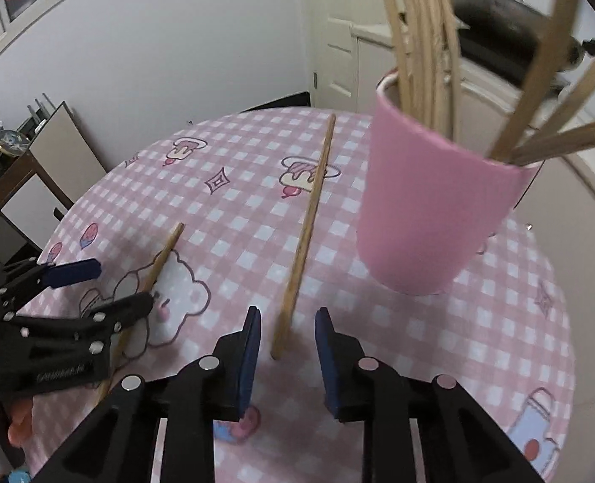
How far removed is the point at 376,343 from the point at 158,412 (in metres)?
0.12

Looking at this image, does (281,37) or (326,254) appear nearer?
(326,254)

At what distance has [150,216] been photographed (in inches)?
8.29

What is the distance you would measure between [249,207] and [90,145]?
4.944 ft

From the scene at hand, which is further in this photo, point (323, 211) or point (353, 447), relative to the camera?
point (323, 211)

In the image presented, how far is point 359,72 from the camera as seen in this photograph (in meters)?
0.43

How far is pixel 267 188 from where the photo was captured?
214mm

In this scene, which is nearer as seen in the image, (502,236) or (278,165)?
(502,236)

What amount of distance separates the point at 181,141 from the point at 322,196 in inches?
7.65

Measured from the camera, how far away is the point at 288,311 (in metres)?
0.15

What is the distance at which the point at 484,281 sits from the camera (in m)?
0.15

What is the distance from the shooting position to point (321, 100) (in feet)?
4.83

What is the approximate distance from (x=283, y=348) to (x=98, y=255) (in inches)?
7.57

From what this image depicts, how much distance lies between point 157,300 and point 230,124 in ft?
0.72

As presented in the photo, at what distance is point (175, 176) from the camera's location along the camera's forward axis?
23.9 centimetres

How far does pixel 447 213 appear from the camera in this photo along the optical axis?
3.53 inches

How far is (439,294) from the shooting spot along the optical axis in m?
0.15

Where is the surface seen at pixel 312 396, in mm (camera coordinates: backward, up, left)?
(-125, -85, -9)

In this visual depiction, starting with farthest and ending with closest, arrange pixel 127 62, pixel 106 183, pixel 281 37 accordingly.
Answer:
1. pixel 281 37
2. pixel 127 62
3. pixel 106 183

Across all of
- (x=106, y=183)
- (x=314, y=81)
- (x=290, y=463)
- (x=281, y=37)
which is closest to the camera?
(x=290, y=463)

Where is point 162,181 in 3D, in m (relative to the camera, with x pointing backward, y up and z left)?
(-0.237, 0.063, 0.138)

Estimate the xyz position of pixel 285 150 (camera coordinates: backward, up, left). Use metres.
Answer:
(-0.241, 0.087, 0.011)

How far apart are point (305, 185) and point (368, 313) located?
114 mm
